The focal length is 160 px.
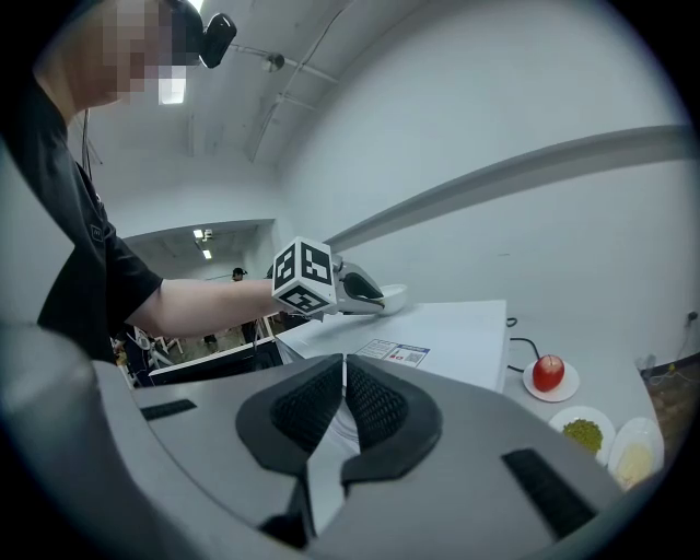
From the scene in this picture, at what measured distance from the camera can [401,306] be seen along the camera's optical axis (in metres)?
0.332

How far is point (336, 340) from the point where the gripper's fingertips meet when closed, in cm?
19.5

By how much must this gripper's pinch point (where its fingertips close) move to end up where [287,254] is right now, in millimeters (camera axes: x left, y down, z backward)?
(76, -84, -109)

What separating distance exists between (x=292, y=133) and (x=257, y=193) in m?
1.017

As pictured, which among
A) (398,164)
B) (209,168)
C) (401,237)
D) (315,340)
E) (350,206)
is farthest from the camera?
(209,168)

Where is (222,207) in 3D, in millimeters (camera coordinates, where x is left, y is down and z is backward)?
(1748, -972, -1878)

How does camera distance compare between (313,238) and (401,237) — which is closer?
(401,237)

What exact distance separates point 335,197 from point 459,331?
5.403 ft

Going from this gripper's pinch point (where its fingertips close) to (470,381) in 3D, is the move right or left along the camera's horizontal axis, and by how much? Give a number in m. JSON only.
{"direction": "right", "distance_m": 0.116}

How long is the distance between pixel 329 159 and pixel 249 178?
59.56 inches

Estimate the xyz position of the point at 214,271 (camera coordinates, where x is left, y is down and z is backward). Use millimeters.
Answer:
(4791, -182, -5010)

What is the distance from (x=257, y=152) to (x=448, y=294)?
3011mm

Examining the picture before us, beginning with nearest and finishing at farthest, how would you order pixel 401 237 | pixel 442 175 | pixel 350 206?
pixel 442 175
pixel 401 237
pixel 350 206

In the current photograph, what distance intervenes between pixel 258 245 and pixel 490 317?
4.699m

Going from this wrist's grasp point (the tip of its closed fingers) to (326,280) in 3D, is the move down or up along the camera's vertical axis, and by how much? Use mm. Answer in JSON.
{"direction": "up", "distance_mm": 48}

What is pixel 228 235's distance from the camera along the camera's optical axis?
4.336 meters

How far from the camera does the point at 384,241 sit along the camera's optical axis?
143.2 cm

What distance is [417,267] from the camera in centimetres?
125.6

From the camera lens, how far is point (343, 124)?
4.049 ft

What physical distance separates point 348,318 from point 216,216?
247.4 centimetres

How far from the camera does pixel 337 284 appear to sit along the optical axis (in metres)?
0.271

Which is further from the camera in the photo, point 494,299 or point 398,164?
point 398,164

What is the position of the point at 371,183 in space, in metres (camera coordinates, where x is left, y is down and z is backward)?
(-0.189, -0.757, -1.222)

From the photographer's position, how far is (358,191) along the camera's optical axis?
1.342 m

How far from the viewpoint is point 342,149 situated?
1331 millimetres

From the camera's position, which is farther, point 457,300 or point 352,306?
point 457,300

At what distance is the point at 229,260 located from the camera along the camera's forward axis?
539.9 cm
